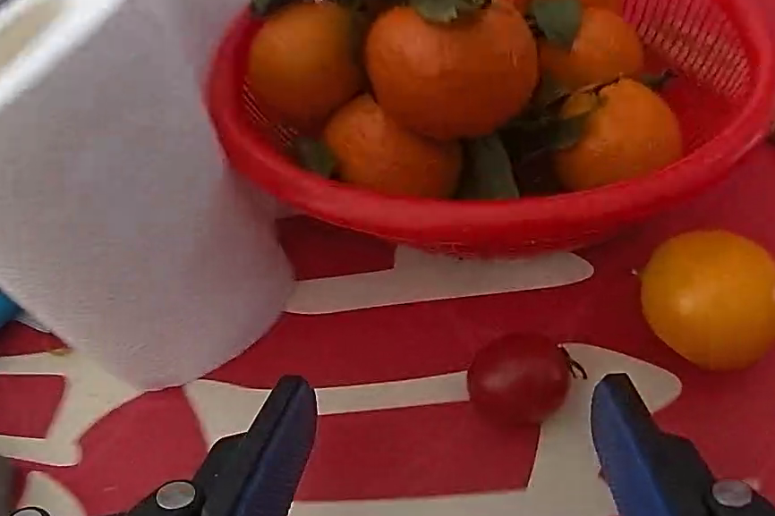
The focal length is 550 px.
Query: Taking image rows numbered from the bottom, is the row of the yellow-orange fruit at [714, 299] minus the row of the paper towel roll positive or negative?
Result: Negative.
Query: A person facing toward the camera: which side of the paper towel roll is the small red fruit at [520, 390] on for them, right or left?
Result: Left.
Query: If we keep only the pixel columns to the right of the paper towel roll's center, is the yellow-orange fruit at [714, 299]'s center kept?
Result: Yes.
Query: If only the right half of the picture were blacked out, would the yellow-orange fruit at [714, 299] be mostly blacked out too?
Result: Yes.
